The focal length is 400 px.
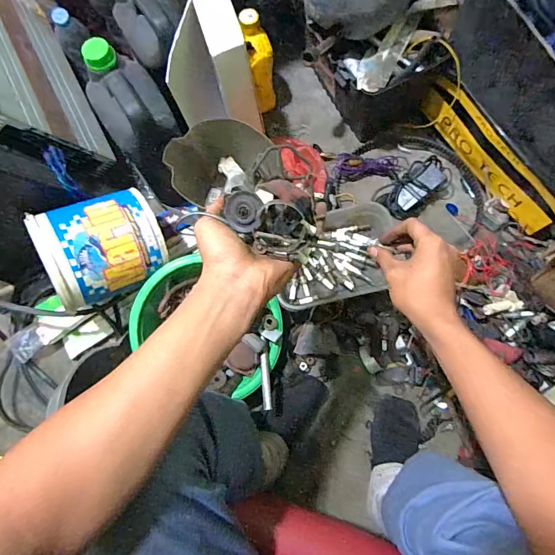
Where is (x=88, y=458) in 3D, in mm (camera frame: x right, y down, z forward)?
(-131, 126, 276)

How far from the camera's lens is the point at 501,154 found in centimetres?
78.6

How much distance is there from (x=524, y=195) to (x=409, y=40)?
1.263 ft

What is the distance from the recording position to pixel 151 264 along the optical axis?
709mm

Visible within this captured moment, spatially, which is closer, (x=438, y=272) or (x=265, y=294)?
(x=265, y=294)

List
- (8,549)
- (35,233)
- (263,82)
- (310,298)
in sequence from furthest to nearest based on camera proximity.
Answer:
(263,82) → (310,298) → (35,233) → (8,549)

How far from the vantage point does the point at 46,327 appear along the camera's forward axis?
0.808 metres

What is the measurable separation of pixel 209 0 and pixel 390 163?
475 mm

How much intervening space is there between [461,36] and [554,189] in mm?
325

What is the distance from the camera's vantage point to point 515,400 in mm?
333

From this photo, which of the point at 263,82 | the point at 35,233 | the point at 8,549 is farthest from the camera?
the point at 263,82

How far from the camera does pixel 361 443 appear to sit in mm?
777

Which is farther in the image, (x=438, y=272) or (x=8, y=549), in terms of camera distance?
(x=438, y=272)

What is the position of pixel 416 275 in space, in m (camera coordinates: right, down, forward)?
(0.152, -0.003, 0.435)

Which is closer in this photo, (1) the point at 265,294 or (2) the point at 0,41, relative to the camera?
(1) the point at 265,294

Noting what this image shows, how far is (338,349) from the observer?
0.803 m

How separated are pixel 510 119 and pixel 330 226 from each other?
0.377 m

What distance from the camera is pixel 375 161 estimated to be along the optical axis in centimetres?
88.6

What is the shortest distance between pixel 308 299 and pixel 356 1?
0.535m

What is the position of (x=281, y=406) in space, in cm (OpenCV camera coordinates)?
(0.8, 25.0, 77.1)

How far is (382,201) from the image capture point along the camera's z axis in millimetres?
880

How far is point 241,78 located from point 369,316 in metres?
0.508

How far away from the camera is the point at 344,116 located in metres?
0.942
